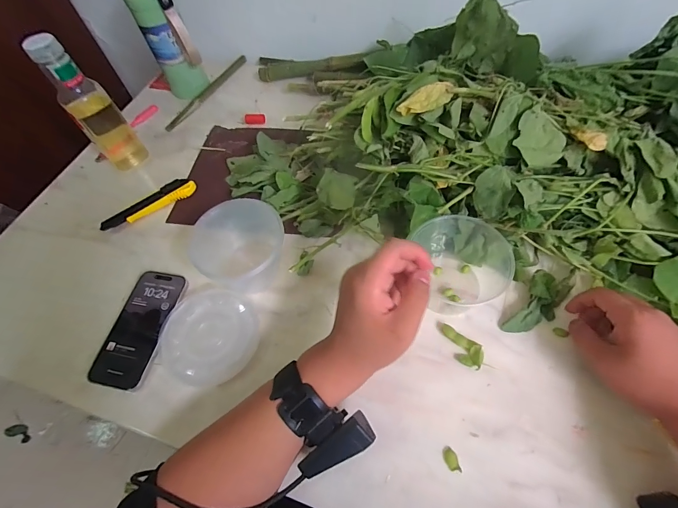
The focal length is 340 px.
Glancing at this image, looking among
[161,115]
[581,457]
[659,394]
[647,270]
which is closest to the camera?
[659,394]

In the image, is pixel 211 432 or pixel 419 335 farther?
pixel 419 335

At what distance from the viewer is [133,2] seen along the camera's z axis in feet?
1.826

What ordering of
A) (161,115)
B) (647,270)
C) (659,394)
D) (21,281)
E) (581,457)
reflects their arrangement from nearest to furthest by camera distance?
(659,394) < (581,457) < (647,270) < (21,281) < (161,115)

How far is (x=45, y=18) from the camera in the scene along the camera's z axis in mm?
732

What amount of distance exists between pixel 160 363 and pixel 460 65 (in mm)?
518

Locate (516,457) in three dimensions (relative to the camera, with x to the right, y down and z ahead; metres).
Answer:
(0.173, 0.197, 0.329)

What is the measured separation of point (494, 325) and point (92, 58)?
3.539ft

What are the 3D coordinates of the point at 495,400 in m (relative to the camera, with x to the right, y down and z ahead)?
(0.164, 0.153, 0.355)

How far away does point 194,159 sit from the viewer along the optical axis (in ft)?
1.989

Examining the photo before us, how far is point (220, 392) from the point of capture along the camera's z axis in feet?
1.227

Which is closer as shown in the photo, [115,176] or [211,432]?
[211,432]

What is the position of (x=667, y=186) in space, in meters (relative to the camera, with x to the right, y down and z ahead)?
(0.365, -0.075, 0.378)

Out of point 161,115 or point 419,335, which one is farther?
point 161,115

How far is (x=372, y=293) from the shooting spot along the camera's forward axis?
268mm

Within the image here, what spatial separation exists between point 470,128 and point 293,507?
20.81 inches

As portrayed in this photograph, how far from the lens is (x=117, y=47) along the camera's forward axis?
0.905 meters

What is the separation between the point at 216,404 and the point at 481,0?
540 millimetres

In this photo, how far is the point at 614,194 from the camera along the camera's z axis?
39.4cm

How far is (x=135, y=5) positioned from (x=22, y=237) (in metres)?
0.445

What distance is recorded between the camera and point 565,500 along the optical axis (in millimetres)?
308

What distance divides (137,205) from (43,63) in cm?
21.5

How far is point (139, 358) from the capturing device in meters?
0.407
